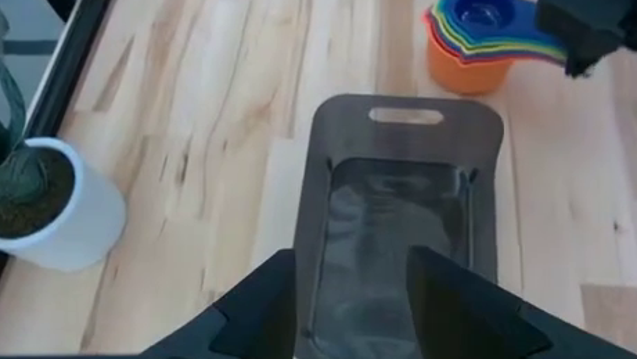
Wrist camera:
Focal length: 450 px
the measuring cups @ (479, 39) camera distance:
38.5 cm
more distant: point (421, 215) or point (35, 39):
Point (35, 39)
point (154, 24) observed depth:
52.0 cm
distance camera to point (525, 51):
38.0 cm
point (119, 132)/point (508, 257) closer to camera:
Point (508, 257)
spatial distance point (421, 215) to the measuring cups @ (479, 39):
15.7 cm
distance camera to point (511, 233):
37.4 cm
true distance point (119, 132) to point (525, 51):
38.8 cm
